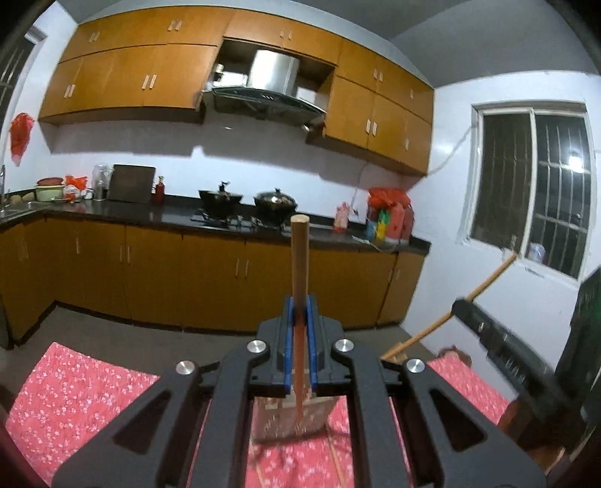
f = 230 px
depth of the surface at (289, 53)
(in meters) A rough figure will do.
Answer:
1.29 m
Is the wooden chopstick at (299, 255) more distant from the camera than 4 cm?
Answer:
yes
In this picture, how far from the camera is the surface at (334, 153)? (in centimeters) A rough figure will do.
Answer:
196 cm
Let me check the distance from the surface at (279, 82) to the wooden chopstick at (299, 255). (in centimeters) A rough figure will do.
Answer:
174 cm
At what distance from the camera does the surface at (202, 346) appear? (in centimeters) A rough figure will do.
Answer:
130 cm
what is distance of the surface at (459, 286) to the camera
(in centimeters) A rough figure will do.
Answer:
149 cm
